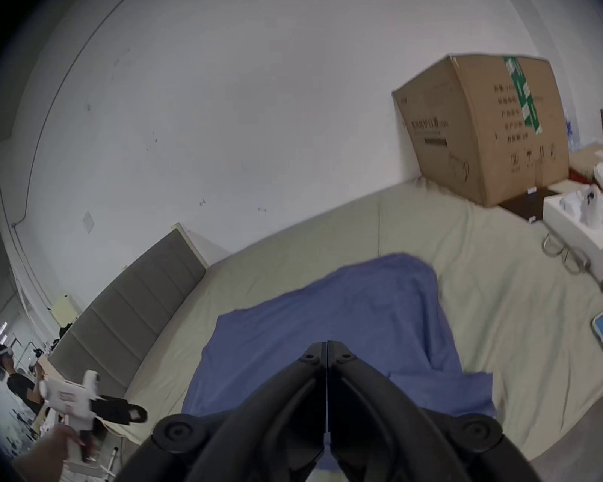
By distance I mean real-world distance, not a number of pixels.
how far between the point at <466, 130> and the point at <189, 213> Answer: 1.506 m
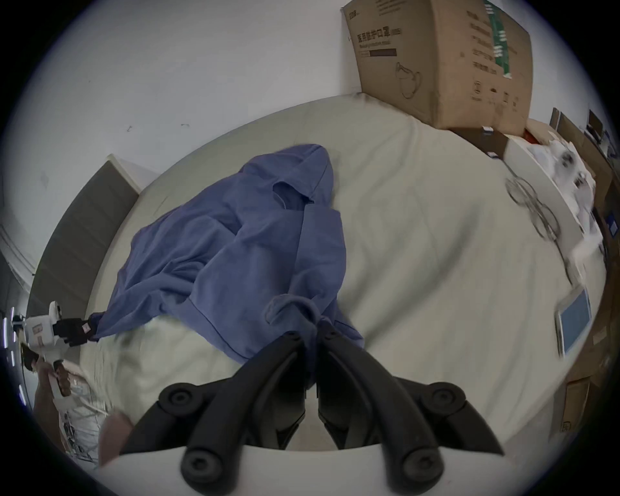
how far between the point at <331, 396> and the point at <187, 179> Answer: 0.716 m
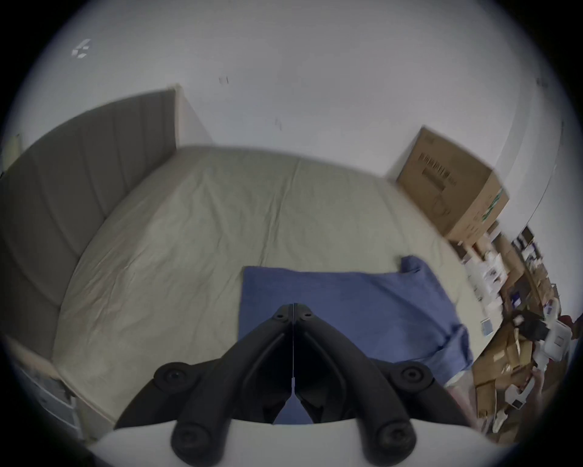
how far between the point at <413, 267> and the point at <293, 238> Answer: 0.405 m
